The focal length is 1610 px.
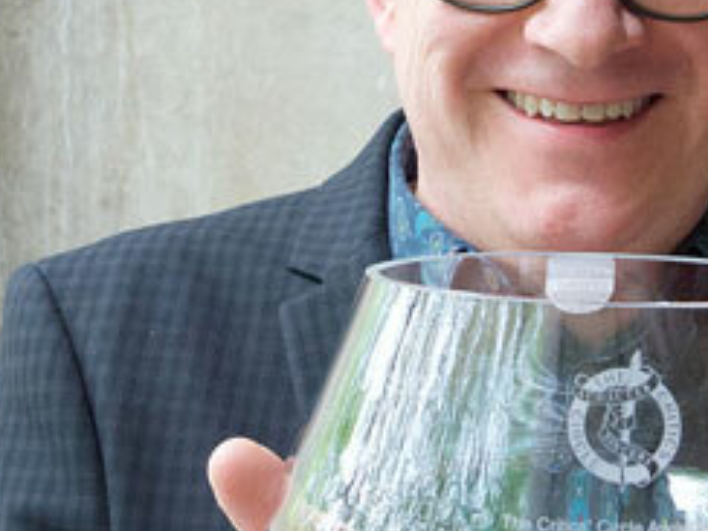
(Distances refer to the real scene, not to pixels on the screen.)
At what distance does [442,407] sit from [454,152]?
75 centimetres

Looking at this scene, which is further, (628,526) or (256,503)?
(256,503)

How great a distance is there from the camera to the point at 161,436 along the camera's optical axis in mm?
1658

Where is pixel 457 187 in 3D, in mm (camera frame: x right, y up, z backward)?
(98, 74, -1523)

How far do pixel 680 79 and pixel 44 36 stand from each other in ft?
6.47

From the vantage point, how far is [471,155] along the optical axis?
58.1 inches

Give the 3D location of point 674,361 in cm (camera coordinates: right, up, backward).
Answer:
(15, -4, -73)

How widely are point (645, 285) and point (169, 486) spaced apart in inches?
32.0

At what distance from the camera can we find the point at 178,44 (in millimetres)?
3074

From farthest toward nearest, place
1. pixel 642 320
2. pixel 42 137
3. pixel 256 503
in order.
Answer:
1. pixel 42 137
2. pixel 256 503
3. pixel 642 320

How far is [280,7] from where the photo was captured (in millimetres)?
3008

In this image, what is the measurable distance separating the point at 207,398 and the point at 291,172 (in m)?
1.37

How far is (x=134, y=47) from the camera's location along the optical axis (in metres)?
3.10

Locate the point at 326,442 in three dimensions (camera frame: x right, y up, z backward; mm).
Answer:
(-13, -88, -814)

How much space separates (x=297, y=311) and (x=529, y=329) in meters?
0.93

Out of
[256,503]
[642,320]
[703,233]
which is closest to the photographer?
[642,320]

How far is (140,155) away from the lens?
311 centimetres

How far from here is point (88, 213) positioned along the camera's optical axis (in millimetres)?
3138

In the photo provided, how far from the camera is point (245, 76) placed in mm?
3037

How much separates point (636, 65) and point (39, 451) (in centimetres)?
73

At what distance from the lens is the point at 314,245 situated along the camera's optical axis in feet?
5.65

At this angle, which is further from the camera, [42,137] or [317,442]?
[42,137]
